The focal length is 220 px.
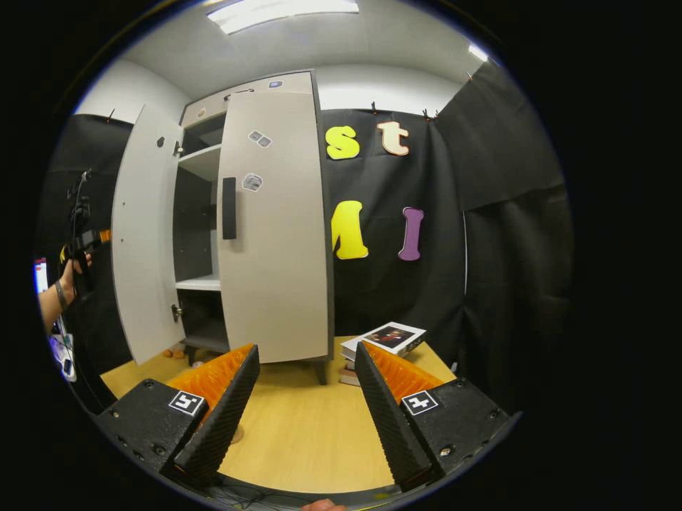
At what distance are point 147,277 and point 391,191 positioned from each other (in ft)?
3.561

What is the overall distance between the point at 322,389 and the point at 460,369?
96.1cm

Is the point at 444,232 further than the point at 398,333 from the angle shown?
Yes

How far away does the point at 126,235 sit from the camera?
0.342m

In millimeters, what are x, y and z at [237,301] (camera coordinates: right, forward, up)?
(-221, 416, -113)

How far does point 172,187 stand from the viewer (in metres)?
0.520

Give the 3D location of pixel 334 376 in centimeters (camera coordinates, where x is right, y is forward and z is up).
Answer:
(-0.2, 52.2, -38.8)

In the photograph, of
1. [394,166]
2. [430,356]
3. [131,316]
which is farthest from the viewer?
[394,166]

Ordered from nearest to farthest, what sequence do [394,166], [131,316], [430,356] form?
1. [131,316]
2. [430,356]
3. [394,166]

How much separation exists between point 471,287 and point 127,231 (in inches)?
57.33

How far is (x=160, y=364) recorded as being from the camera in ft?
1.579

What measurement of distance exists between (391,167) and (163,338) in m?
1.288

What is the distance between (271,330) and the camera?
1.394ft

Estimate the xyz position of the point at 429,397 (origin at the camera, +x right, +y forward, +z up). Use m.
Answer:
(0.044, 0.067, -0.069)

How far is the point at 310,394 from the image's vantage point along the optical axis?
433mm

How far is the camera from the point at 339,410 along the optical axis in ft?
1.215

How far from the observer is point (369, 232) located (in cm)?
99.8

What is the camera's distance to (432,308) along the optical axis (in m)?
1.022

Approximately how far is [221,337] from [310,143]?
76.1 cm

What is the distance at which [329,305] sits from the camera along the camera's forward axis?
0.454m

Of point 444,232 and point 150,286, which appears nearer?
point 150,286

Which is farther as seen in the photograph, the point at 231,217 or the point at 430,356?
the point at 430,356

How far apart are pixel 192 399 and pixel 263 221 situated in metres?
0.414
